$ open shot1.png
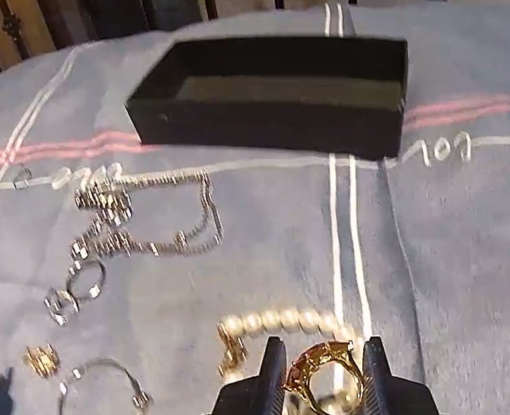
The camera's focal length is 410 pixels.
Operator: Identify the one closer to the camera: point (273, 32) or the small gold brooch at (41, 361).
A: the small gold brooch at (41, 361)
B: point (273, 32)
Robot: A
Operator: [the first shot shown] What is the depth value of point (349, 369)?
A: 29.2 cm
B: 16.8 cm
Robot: B
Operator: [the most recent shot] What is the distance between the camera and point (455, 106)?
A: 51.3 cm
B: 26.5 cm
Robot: B
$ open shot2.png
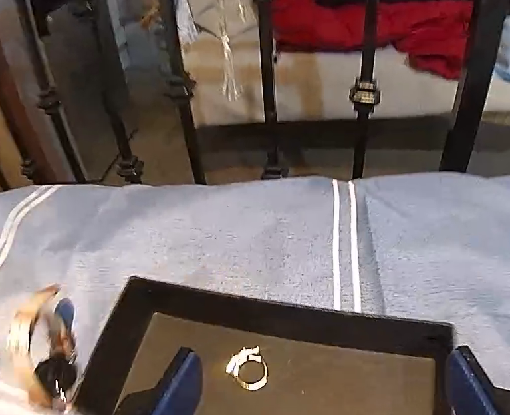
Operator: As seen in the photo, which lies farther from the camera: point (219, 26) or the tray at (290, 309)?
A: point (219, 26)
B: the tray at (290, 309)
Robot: A
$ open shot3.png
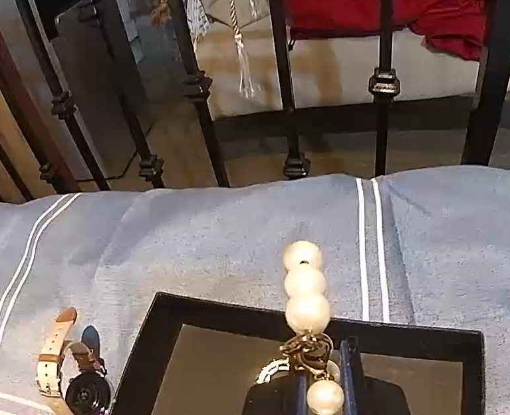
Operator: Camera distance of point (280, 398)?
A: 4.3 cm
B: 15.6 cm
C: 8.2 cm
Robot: C
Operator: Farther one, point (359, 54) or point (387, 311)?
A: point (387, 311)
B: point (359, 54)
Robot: B
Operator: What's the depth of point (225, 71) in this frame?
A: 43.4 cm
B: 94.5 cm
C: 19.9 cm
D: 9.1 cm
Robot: B
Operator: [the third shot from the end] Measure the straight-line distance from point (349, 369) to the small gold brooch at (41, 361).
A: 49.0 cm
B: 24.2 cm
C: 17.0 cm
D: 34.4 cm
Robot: C
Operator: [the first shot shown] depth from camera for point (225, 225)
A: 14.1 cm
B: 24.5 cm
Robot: B
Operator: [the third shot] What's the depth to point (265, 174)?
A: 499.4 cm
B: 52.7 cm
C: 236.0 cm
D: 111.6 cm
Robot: D
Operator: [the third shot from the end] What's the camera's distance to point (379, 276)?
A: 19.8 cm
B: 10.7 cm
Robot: A
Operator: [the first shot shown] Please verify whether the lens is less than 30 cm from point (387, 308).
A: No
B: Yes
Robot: B
